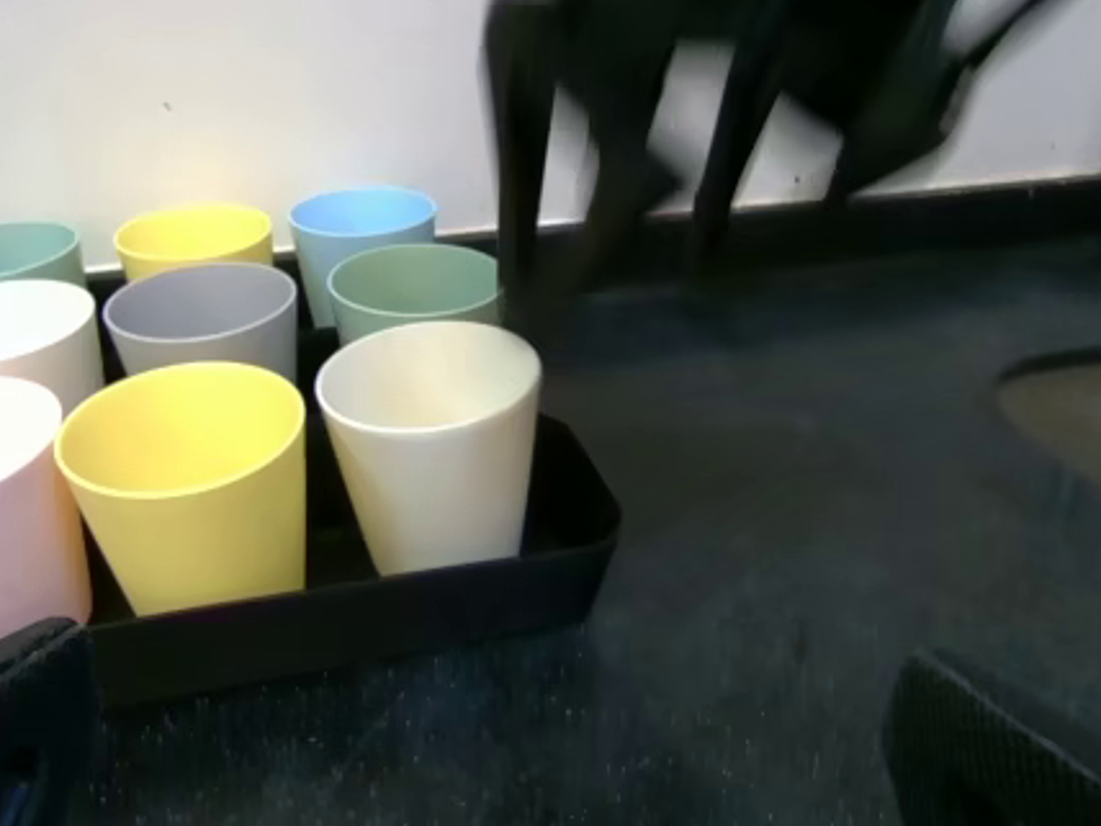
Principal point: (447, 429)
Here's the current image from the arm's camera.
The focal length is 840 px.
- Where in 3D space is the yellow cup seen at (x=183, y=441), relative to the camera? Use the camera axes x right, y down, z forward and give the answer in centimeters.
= (-9.0, 0.4, 28.4)
